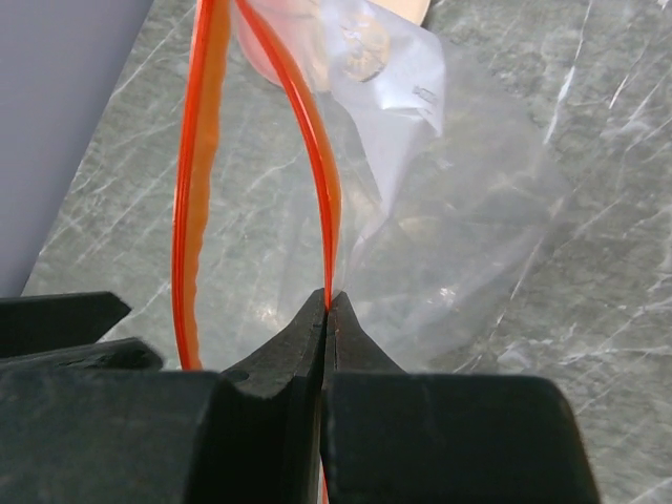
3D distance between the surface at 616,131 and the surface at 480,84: 0.121 m
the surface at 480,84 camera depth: 0.377 m
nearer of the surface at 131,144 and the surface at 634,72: the surface at 634,72
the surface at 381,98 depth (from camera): 0.398 m
